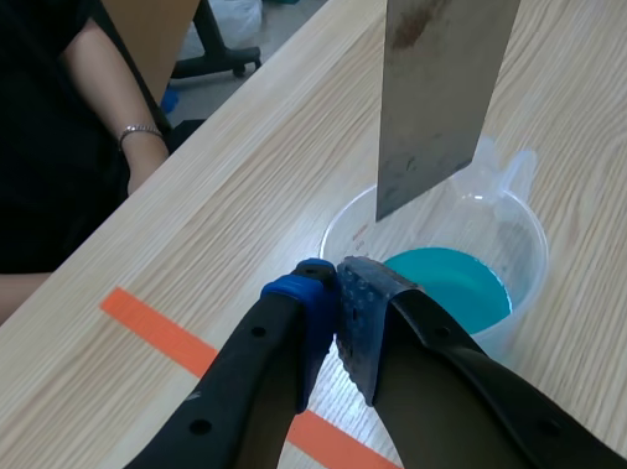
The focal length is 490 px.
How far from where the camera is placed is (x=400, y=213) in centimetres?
25.2

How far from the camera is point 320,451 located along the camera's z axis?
0.819 feet

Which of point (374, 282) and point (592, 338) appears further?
point (592, 338)

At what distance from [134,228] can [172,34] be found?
1094 mm

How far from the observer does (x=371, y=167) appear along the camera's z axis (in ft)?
1.216

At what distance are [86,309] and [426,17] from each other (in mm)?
316

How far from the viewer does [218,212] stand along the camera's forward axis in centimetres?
37.6

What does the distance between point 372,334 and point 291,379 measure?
19mm

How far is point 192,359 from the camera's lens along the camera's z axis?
0.300m

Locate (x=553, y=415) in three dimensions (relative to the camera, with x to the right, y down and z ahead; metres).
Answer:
(0.030, 0.023, 0.061)

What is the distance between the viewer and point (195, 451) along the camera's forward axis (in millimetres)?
57

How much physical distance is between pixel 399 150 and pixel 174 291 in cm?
23.6

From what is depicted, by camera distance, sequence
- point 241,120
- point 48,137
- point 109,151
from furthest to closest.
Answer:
1. point 109,151
2. point 48,137
3. point 241,120

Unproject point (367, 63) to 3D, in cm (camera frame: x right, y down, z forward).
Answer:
(4.9, -15.5, 45.2)

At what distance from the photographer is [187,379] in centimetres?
29.2

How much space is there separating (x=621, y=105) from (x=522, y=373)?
221mm

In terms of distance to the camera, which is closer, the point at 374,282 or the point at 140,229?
the point at 374,282

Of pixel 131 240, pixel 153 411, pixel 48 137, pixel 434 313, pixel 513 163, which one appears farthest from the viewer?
pixel 48 137

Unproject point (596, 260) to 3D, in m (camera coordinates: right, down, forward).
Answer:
(0.164, 0.015, 0.285)

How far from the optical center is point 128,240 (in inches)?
14.92

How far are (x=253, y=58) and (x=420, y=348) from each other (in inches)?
70.52

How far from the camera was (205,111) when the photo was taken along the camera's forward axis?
5.793 ft
